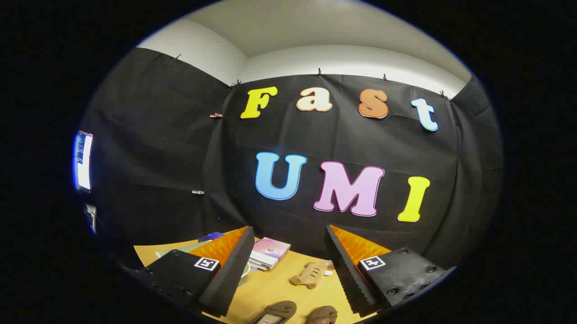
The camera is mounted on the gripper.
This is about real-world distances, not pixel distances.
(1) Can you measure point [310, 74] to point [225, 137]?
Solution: 0.944 m
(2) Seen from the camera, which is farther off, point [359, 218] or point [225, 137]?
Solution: Point [225, 137]
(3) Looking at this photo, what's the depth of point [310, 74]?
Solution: 0.986 m
